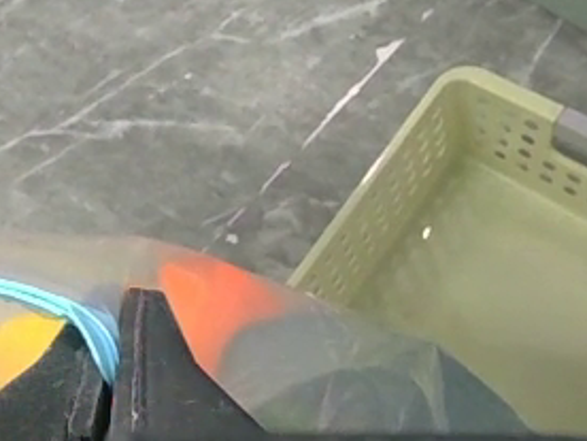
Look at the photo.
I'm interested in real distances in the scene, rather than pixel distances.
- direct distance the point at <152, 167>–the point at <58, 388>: 53.6cm
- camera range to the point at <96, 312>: 12.5cm
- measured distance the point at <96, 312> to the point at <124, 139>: 52.3cm
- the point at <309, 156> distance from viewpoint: 60.8cm
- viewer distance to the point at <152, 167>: 62.3cm
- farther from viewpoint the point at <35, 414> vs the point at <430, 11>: the point at <430, 11>
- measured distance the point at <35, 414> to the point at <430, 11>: 58.1cm
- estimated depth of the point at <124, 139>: 63.5cm
